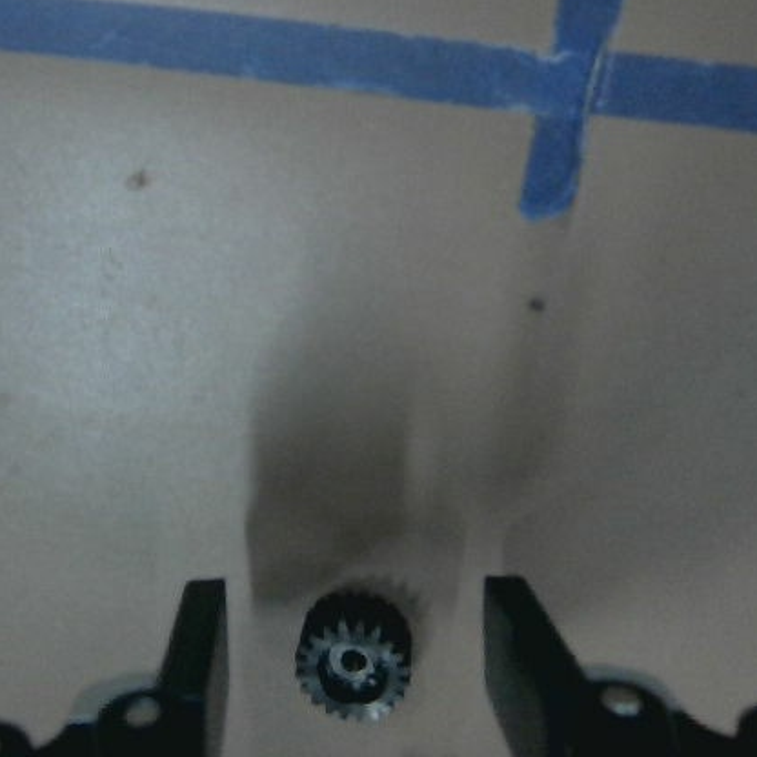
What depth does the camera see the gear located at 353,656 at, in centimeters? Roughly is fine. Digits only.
16
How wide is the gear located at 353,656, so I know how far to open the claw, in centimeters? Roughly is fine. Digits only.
2
